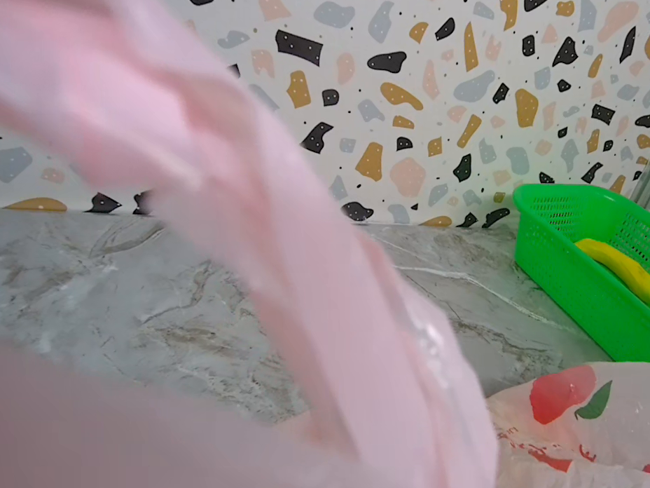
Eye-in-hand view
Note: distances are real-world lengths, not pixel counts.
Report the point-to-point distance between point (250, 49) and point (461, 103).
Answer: A string stretched from point (250, 49) to point (461, 103) would measure 27.8cm.
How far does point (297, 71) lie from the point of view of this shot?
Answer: Seen from the camera, point (297, 71) lies at a depth of 57.3cm.
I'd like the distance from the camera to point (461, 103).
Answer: Seen from the camera, point (461, 103) lies at a depth of 63.8cm.
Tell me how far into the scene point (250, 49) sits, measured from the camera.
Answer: Point (250, 49) sits 55.0cm from the camera.
